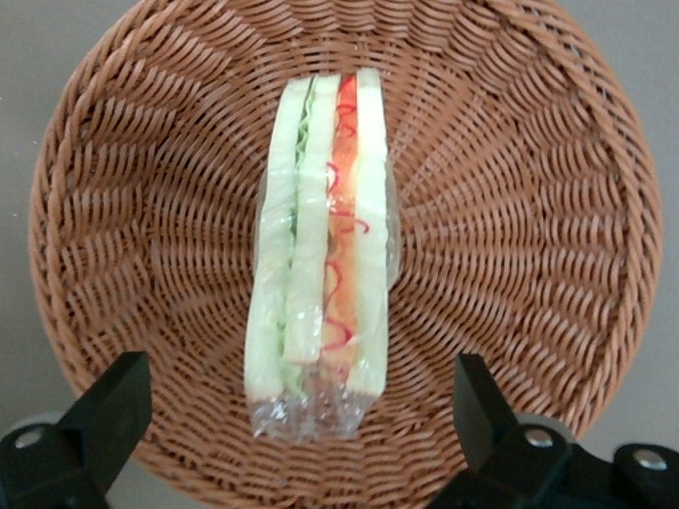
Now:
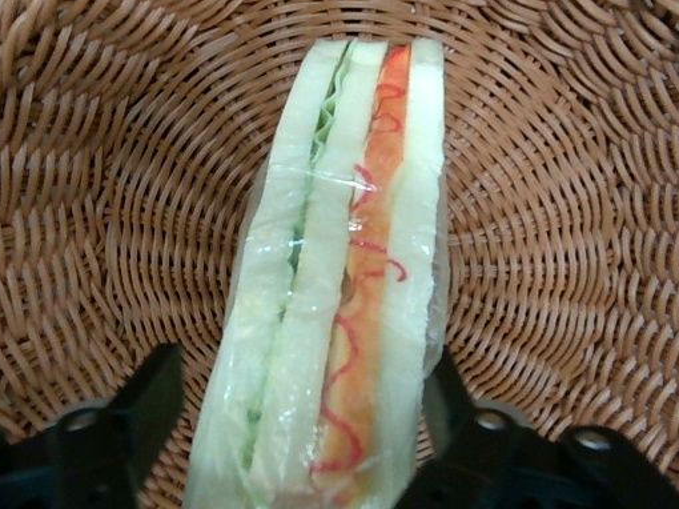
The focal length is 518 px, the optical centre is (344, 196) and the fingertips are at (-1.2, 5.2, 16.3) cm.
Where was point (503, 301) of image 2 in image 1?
[458, 253]
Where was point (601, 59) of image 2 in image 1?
[495, 64]
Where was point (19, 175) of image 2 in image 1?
[86, 209]
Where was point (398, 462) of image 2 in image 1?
[375, 340]
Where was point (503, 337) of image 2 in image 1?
[464, 281]
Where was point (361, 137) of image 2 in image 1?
[328, 143]
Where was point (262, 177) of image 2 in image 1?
[264, 181]
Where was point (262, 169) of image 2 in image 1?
[263, 177]
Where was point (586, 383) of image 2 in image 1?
[535, 309]
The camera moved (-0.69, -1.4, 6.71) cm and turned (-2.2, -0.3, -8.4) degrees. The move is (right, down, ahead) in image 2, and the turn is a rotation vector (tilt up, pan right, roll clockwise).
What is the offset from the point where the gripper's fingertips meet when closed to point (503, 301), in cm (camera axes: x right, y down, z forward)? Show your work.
In image 1: (458, 253)
Lens distortion: small
Corrected for the turn = (458, 253) rotated by (2.2, 0.3, 8.4) degrees = (452, 249)
Parallax in y = 249 − 301 = -52 px
Pixels from centre = 249 − 196 = 53 px
Depth = (focal length × move down − pixels from centre × move ahead) / parallax = (518 × (-1.4) − 53 × 6.71) / (-52) = (-725.2 − 355.63) / (-52) = -1080.83 / (-52) = 20.8 cm
Right of the camera = (x − centre x) × depth / focal length = (503 − 344) × 20.8 / 518 = 6.4 cm
Down from the camera = (y − centre y) × depth / focal length = (301 − 196) × 20.8 / 518 = 4.2 cm
From the fingertips = (right, down, depth) − fingertips = (6.4, 4.2, 20.8) − (-1.2, 5.2, 16.3) = (7.6, -1.0, 4.5) cm
Would the fingertips close on that exact spot? no
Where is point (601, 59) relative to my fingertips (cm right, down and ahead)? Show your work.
In image 1: (495, 64)
Lens distortion: small
Corrected for the turn = (495, 64) rotated by (2.2, 0.3, 8.4) degrees = (519, 67)
Parallax in x = 519 − 601 = -82 px
Pixels from centre = 519 − 344 = 175 px
Depth = (focal length × move right − pixels from centre × move ahead) / parallax = (518 × (-0.69) − 175 × 6.71) / (-82) = (-357.42 − 1174.25) / (-82) = -1531.67 / (-82) = 18.7 cm
Right of the camera = (x − centre x) × depth / focal length = (601 − 344) × 18.7 / 518 = 9.3 cm
Down from the camera = (y − centre y) × depth / focal length = (59 − 196) × 18.7 / 518 = -4.9 cm
From the fingertips = (right, down, depth) − fingertips = (9.3, -4.9, 18.7) − (-1.2, 5.2, 16.3) = (10.5, -10.1, 2.4) cm
Would the fingertips close on that exact spot? no
